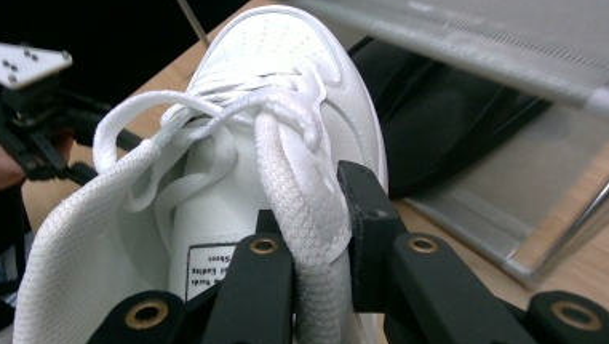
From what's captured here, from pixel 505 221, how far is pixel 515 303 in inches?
2.70

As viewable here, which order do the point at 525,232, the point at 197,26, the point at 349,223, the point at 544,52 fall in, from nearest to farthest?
the point at 349,223, the point at 544,52, the point at 525,232, the point at 197,26

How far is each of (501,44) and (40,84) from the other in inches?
14.55

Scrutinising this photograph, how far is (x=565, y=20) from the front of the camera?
6.61 inches

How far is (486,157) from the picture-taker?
0.347 metres

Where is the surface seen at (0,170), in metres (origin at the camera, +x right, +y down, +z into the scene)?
(-0.297, -0.002, 0.329)

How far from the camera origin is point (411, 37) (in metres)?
0.188

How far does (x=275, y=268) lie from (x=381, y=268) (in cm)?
2.6

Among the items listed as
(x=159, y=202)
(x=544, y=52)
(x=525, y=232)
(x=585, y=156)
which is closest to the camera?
(x=159, y=202)

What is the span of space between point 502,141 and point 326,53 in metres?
0.256

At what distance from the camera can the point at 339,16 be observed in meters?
0.221

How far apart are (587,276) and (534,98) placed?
0.543 feet

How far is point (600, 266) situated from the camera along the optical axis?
0.895 feet

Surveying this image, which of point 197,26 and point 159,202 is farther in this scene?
point 197,26

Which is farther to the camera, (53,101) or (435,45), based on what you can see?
(53,101)

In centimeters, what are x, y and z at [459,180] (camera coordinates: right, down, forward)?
(15.0, 0.8, 34.1)

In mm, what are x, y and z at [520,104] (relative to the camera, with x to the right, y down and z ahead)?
(206, -64, 336)

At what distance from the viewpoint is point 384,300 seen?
0.254 feet

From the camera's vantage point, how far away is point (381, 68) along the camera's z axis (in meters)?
0.409

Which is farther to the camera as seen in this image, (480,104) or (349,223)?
(480,104)

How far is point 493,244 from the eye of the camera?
0.300 m

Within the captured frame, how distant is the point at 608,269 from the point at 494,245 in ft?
0.250

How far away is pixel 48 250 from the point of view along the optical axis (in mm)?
72
